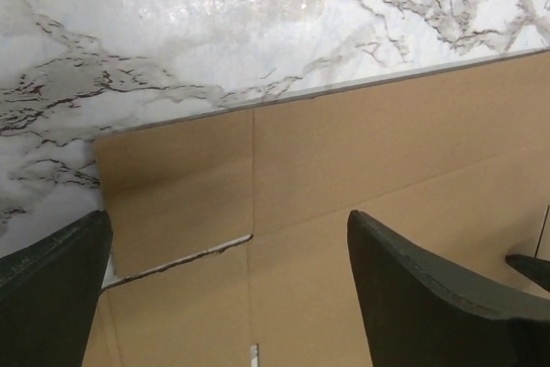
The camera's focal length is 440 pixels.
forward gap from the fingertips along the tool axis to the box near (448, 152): 3.0 in
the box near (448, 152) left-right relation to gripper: right
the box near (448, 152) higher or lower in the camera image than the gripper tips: higher
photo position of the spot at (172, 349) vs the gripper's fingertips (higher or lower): lower
